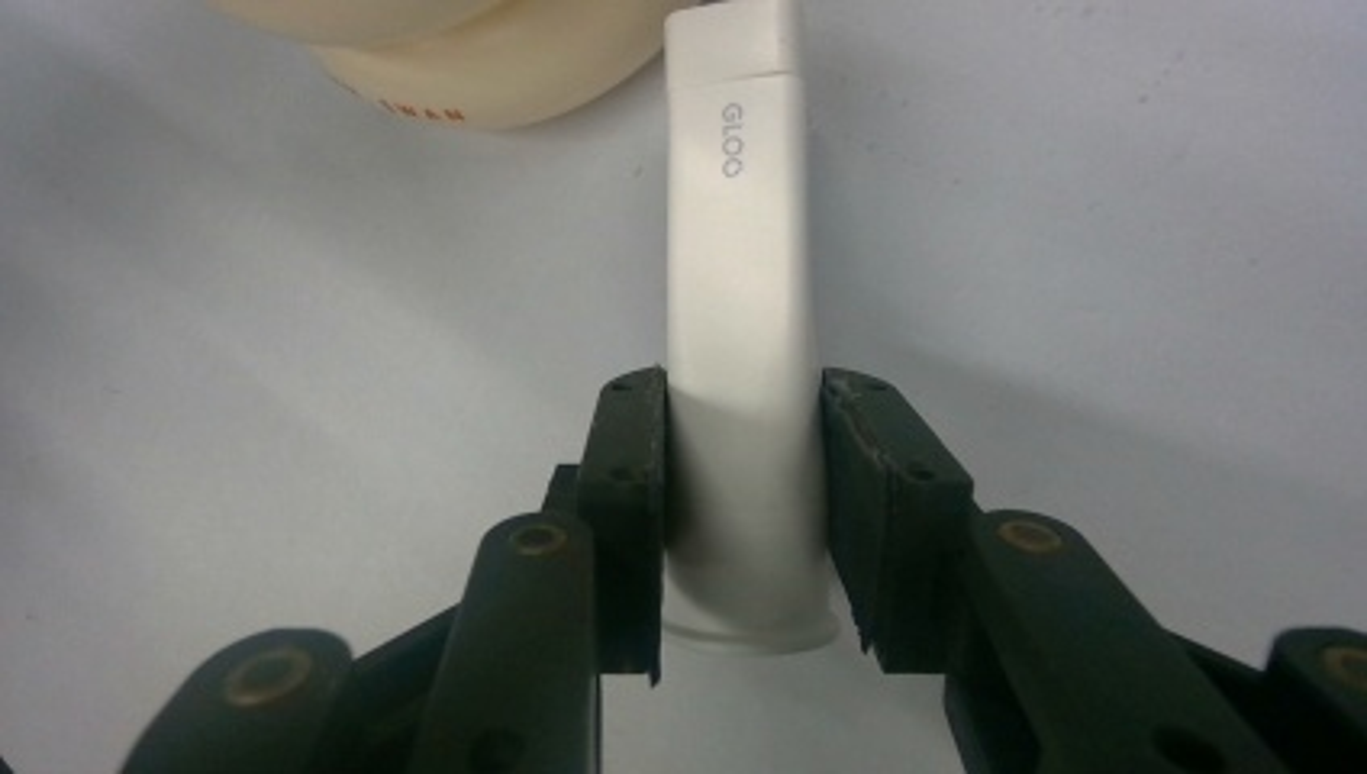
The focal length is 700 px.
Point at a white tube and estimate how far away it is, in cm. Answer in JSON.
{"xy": [746, 488], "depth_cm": 8.4}
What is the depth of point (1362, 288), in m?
0.098
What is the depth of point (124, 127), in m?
0.181
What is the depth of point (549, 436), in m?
0.139
